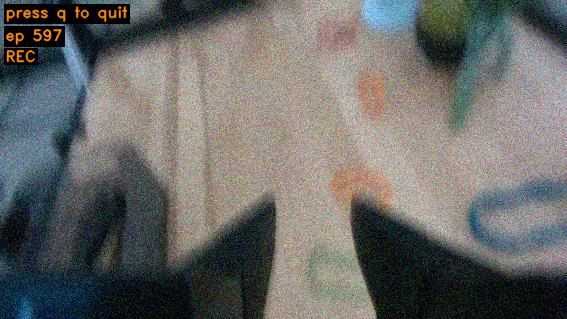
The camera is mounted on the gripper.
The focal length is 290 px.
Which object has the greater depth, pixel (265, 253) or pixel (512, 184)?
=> Pixel (512, 184)
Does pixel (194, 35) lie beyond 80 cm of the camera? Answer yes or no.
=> No
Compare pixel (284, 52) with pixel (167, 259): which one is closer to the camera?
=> Pixel (167, 259)
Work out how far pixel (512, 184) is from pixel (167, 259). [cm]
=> 36.8 cm
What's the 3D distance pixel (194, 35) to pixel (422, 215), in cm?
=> 53.3 cm
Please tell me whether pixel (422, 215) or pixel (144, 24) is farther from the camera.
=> Pixel (144, 24)
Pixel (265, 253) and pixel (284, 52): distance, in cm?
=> 45.5 cm
